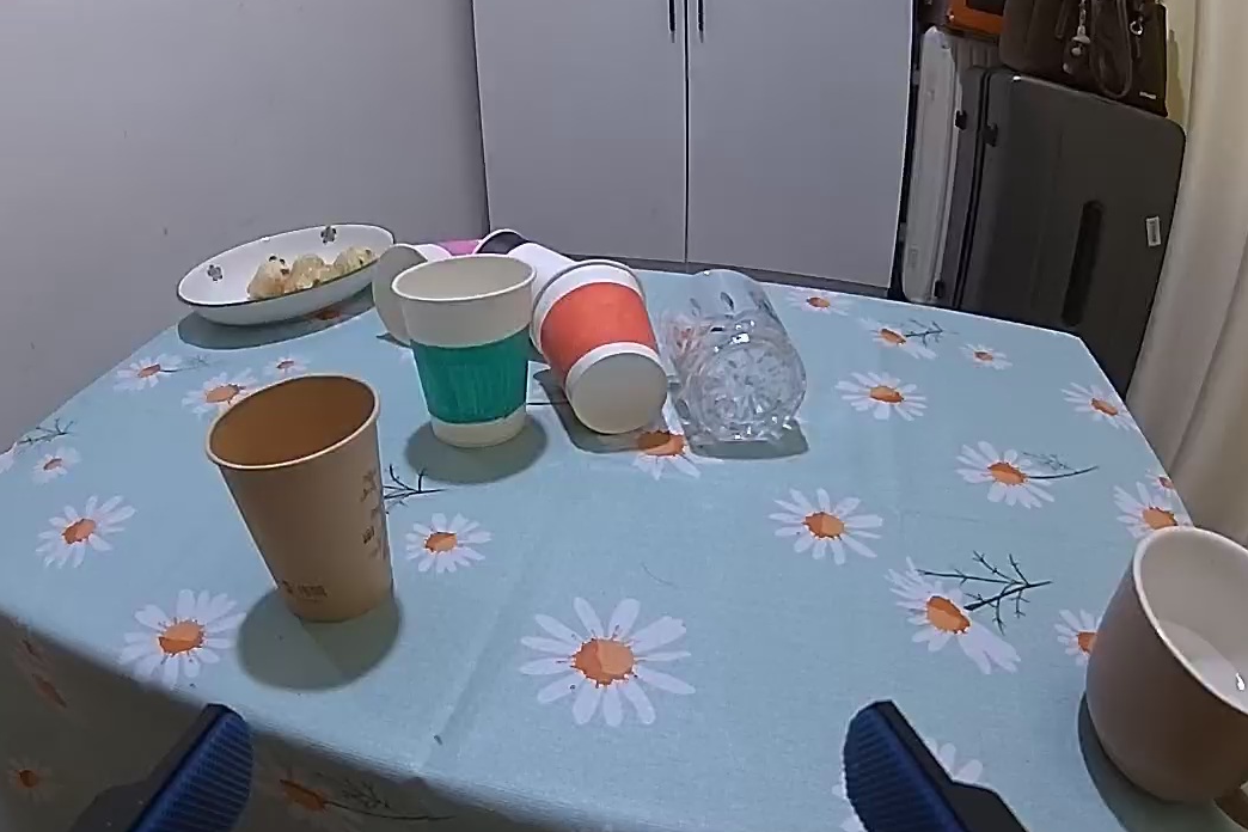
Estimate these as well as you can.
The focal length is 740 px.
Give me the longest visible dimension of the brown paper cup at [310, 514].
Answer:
10.4 cm
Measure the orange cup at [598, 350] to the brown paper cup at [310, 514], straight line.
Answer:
18.6 cm
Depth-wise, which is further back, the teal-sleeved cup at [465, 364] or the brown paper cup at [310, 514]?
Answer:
the teal-sleeved cup
